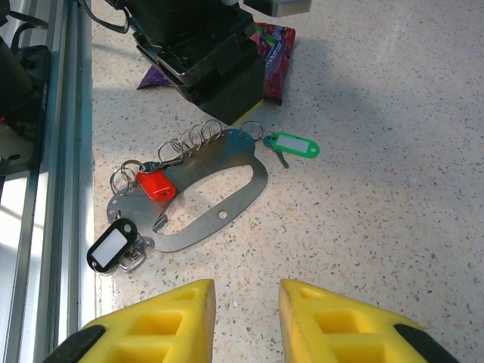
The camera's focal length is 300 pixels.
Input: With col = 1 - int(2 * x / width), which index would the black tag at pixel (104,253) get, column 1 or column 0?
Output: column 1
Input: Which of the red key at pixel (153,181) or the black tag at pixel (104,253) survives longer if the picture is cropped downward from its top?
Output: the black tag
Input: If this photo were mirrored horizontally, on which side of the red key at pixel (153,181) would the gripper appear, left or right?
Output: left
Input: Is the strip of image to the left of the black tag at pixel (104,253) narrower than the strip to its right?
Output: yes
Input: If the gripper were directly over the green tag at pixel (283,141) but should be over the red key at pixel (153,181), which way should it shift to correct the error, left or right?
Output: left
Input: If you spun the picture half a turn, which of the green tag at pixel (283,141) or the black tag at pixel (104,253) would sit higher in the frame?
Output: the black tag
